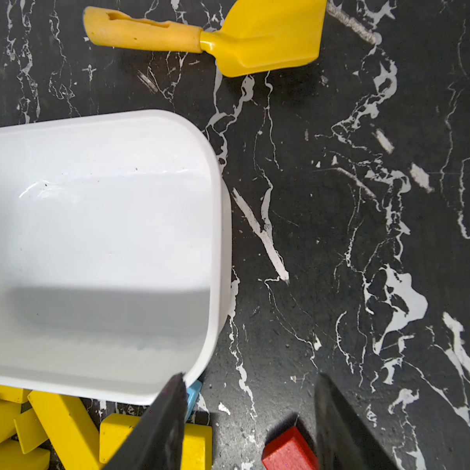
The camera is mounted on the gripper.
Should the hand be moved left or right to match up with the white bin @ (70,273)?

left

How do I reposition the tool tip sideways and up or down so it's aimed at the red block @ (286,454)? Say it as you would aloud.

right two centimetres and down eleven centimetres

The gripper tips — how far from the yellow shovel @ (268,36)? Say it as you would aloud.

twenty-three centimetres

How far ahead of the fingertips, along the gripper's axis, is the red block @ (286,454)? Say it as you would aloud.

four centimetres

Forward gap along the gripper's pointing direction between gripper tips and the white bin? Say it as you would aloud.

fourteen centimetres

